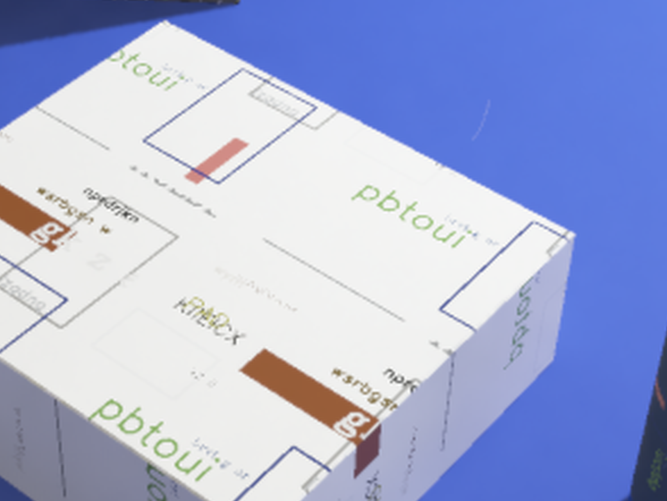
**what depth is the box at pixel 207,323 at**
Around 58.3 cm

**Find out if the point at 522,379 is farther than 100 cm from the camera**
No

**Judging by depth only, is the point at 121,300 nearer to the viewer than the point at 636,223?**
Yes

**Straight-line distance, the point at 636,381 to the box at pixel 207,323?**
Around 17.4 cm

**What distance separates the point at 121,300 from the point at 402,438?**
Around 10.4 cm

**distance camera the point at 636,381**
Around 66.2 cm

